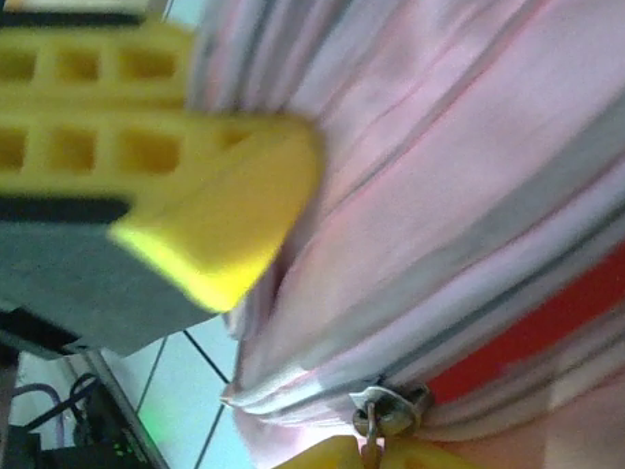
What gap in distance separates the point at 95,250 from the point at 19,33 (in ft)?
0.159

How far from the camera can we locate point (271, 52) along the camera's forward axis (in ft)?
0.299

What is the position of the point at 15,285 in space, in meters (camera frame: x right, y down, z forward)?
(-0.051, 0.009, 0.096)

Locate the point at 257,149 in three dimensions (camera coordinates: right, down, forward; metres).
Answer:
(-0.009, -0.014, 0.094)

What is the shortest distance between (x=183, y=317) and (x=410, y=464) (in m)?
0.055

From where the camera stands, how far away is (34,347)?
0.126 m

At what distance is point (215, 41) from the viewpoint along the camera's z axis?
9.3 centimetres

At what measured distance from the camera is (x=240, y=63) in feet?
0.305

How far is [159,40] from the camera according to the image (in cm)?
10.9

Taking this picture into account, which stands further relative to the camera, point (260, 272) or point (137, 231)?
point (260, 272)

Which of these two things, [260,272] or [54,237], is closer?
[54,237]

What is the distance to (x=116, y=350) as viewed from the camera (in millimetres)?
121

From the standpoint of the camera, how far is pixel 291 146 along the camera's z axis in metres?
0.099

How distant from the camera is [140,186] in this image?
8.9 cm

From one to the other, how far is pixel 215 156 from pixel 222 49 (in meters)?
0.018

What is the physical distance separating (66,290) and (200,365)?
13.34 inches

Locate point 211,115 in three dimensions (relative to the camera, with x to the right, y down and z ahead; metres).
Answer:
(-0.017, -0.020, 0.097)

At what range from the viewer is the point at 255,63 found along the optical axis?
93 millimetres

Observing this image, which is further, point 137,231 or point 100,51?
point 100,51

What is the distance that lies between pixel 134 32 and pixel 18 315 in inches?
2.43

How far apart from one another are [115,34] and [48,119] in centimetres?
2.4
